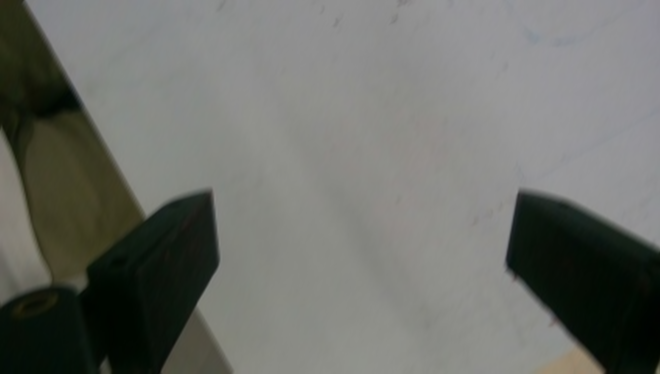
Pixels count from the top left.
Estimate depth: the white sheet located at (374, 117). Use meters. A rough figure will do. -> The depth is 0.24 m.
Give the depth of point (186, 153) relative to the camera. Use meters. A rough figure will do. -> Its depth is about 0.24 m.
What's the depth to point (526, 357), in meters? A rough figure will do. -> That's 0.25 m.
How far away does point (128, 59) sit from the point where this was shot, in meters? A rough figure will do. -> Roughly 0.24 m.
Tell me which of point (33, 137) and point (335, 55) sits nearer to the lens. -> Point (335, 55), by the look of it.
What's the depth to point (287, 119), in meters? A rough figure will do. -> Looks like 0.24 m.
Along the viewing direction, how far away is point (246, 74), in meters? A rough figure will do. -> Close to 0.24 m.
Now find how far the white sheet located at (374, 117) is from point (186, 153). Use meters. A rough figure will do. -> Estimated: 0.14 m.
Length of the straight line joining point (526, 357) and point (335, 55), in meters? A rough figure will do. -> Roughly 0.26 m.
